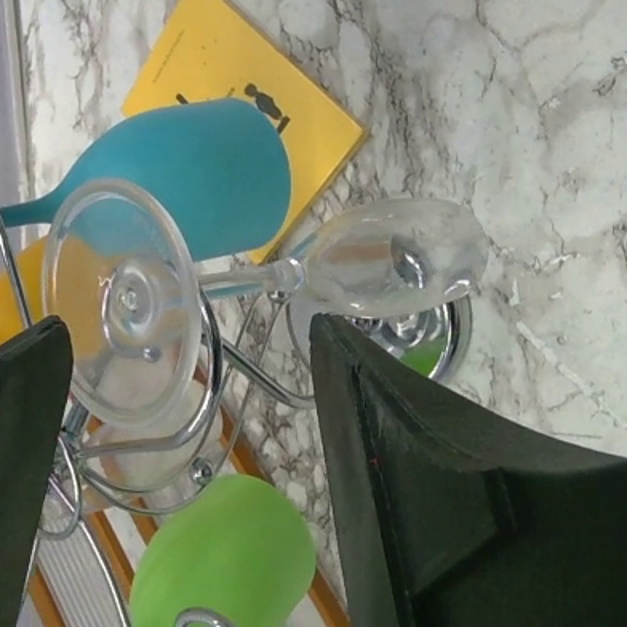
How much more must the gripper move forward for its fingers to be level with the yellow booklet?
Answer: About 401 millimetres
